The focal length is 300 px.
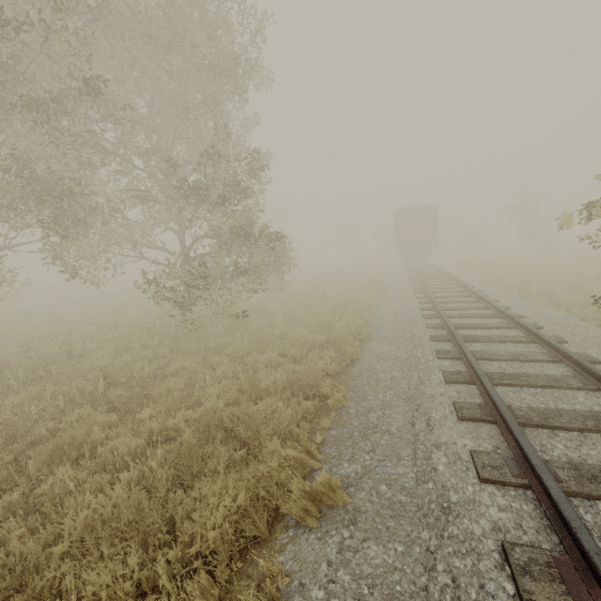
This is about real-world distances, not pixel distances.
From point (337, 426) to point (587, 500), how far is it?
2617mm

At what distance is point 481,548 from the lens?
7.41 ft

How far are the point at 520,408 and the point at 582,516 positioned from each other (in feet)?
5.18

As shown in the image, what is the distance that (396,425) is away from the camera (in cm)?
408

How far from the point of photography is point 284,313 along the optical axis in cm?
1230

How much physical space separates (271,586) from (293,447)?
1.90 metres

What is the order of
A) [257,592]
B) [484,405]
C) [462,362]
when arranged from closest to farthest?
[257,592]
[484,405]
[462,362]

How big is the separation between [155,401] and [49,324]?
1116 centimetres

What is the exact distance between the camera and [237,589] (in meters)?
2.69

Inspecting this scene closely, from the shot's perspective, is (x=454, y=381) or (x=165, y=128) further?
(x=165, y=128)

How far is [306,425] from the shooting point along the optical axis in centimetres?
500

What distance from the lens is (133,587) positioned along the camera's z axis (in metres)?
2.72

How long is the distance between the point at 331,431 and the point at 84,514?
2.90 m

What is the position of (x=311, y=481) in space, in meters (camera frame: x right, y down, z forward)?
(0.13, 2.10, 3.48)

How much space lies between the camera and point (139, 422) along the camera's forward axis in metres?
5.41

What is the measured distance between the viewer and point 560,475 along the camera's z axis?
9.15ft

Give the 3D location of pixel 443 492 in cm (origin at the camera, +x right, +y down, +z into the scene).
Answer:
(135, 181, 283)

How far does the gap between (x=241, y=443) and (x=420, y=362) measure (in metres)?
3.55

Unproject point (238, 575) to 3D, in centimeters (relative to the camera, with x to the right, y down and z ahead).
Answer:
(-59, 259, 283)

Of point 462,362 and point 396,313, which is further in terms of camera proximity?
point 396,313

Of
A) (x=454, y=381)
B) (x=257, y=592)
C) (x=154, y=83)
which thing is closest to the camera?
(x=257, y=592)

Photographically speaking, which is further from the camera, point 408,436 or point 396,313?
point 396,313
